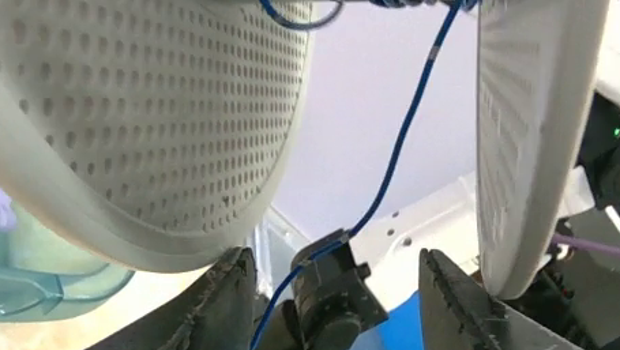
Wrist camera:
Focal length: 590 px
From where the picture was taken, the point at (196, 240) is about 125 millimeters away.
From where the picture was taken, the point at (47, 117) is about 83 millimeters away.
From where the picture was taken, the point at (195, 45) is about 124 millimeters away.
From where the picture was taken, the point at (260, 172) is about 159 millimeters away.
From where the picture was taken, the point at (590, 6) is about 62 millimeters away.
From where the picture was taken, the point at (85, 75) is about 91 millimeters away.
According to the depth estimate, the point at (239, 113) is 144 millimeters from the camera.
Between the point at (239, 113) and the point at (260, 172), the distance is 21 millimeters.
